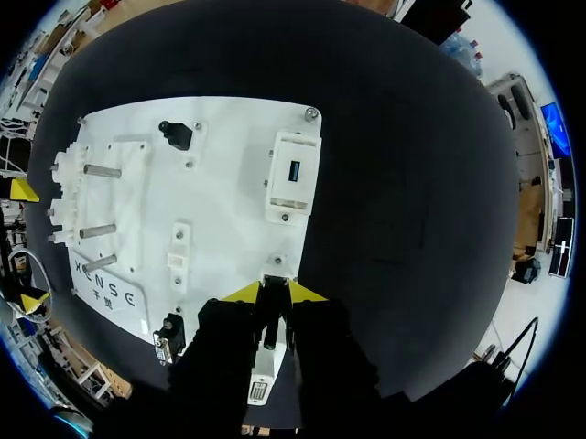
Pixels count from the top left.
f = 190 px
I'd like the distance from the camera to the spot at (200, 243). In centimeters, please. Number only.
13.6
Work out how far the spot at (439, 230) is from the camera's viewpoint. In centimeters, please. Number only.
14.3
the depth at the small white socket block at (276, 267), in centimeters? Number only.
13.5
